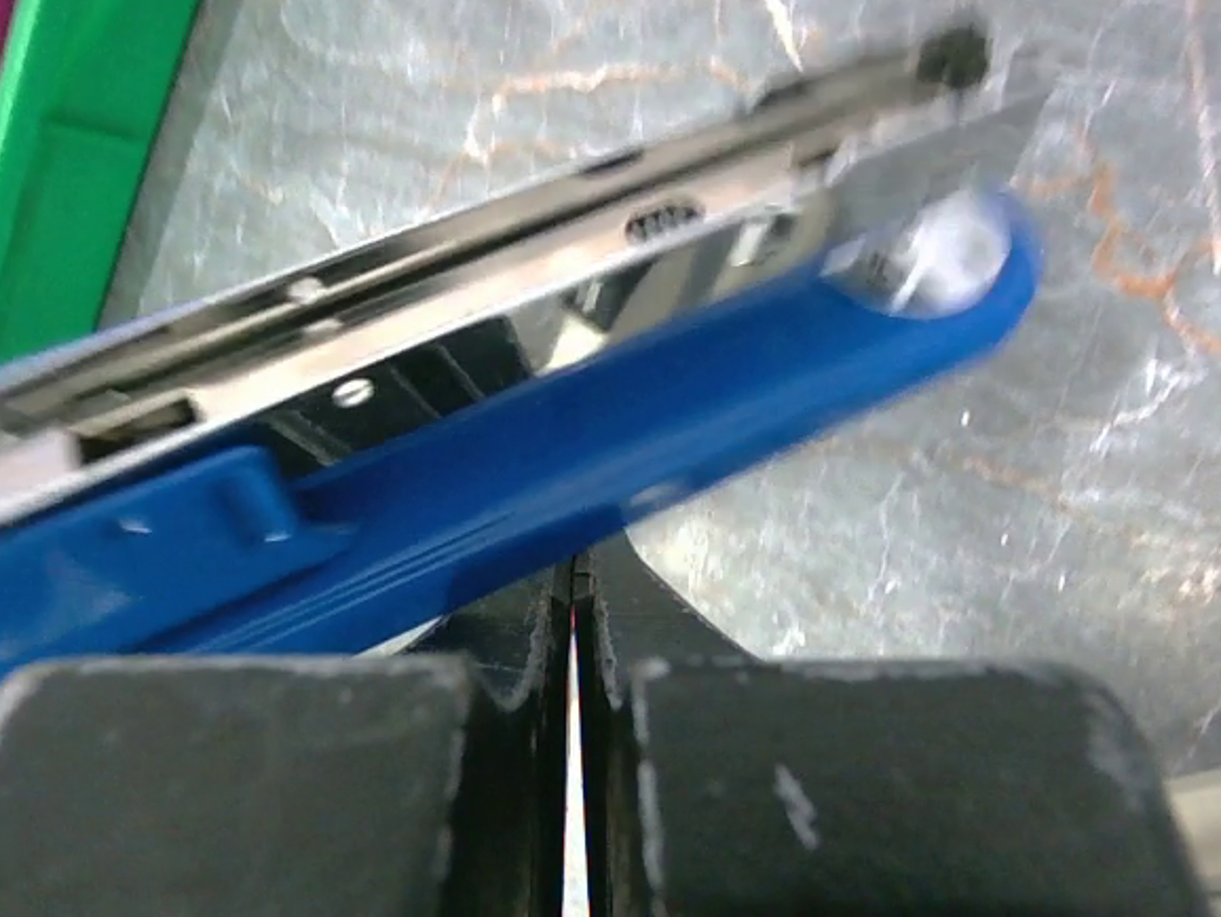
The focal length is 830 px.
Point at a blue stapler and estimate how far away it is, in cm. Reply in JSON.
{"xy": [203, 453], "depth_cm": 8.0}
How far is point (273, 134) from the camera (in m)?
0.306
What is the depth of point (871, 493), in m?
0.206
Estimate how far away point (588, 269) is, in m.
0.085
